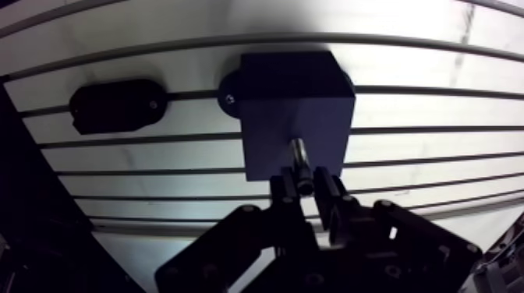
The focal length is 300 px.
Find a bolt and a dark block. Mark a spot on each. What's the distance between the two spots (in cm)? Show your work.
Bolt: at (300, 158), depth ≈ 18.3 cm
Dark block: at (292, 105), depth ≈ 18.5 cm
Gap across the image ≈ 3.3 cm
Depth gap = 18.5 - 18.3 = 0.2 cm
Total distance = sqrt(gap across the image^2 + depth gap^2) = sqrt(3.3^2 + 0.2^2) = 3.3 cm
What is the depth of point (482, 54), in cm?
21.7
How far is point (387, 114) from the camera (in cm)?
27.2
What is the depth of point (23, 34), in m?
0.205
